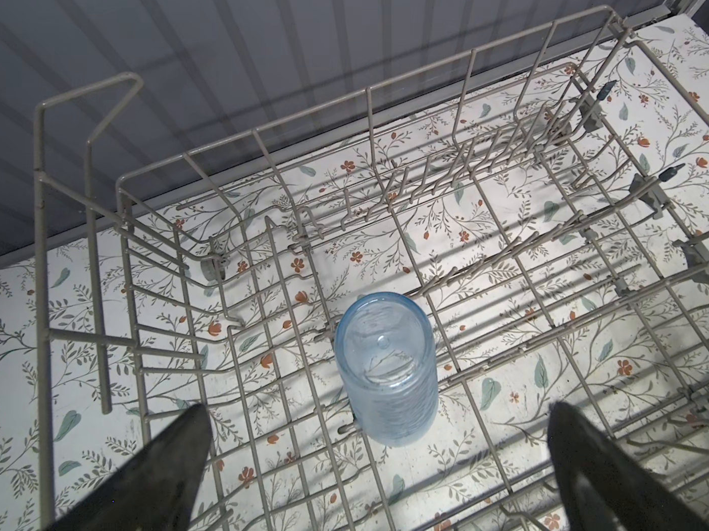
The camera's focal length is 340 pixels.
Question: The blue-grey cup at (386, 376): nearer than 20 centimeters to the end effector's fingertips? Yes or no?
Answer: Yes

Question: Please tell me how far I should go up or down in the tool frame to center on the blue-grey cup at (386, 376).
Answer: Down by 8.1 centimeters

